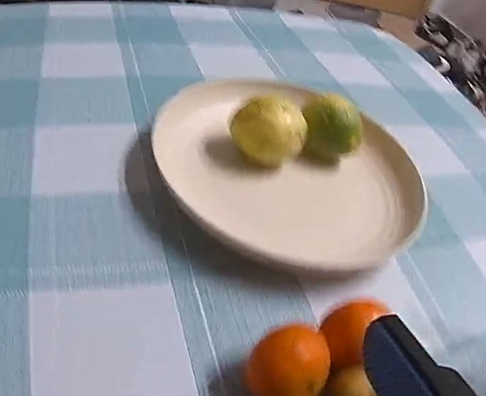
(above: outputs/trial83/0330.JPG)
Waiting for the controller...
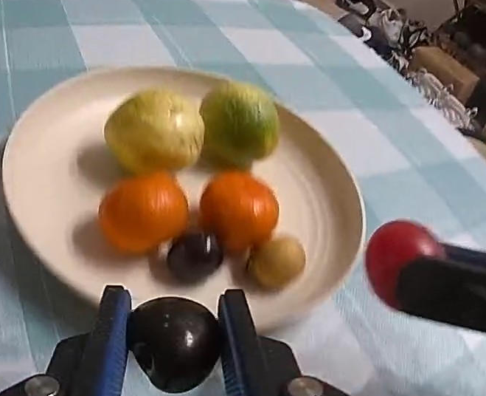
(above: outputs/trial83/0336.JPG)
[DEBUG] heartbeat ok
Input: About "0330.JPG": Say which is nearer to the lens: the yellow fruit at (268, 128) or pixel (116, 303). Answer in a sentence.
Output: Of the yellow fruit at (268, 128) and pixel (116, 303), the camera is closer to pixel (116, 303).
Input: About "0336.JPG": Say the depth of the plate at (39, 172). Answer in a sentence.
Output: Looking through the camera, the plate at (39, 172) is about 10.2 inches away.
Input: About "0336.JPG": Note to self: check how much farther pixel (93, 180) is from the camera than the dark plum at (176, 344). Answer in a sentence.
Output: Along the depth axis, pixel (93, 180) lies beyond the dark plum at (176, 344) by 6.5 inches.
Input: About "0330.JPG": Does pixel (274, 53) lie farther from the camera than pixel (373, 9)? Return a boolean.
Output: false
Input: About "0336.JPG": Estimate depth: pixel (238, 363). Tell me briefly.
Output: The range from the camera to pixel (238, 363) is 3.5 inches.
